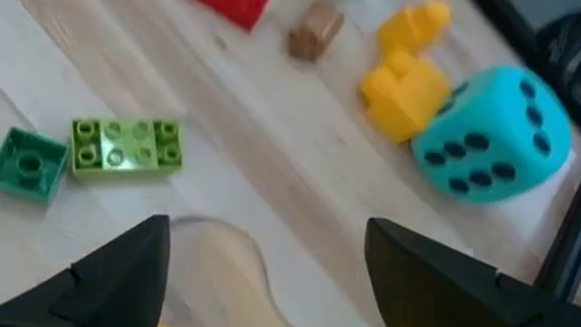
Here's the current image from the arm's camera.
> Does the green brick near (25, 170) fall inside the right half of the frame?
no
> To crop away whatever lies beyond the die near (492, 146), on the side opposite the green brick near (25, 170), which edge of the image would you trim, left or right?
right
